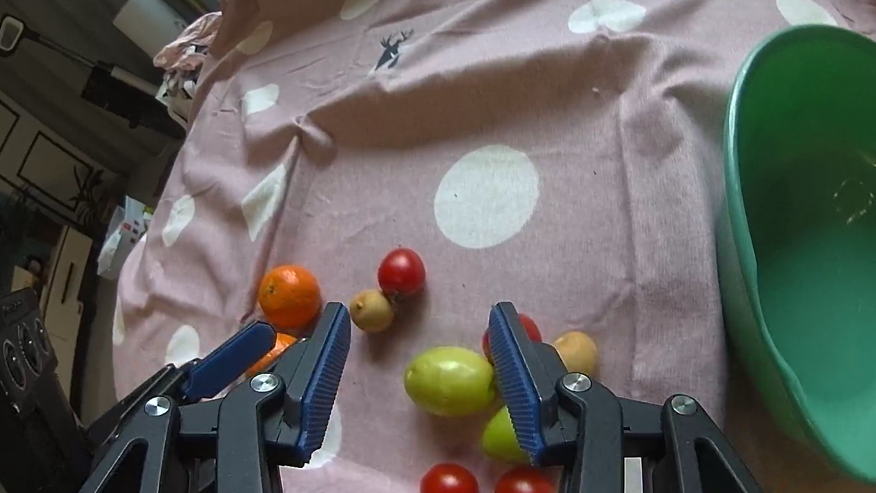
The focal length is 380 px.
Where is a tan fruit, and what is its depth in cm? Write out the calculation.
Position in the image: (369, 306)
Edges: (356, 294), (386, 329)
Size in pixels = √((386 − 356)² + (329 − 294)²) = 46 px
True size ≈ 2.6 cm
Distance = focal length × true size ÷ size in pixels = 380 × 2.6 ÷ 46 = 21.5 cm
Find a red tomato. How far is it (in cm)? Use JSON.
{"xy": [447, 489], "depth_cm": 13.9}
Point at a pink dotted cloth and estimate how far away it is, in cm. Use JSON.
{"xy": [481, 41], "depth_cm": 27.7}
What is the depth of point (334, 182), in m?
0.30
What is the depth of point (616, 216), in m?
0.17
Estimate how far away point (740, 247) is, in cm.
8.5
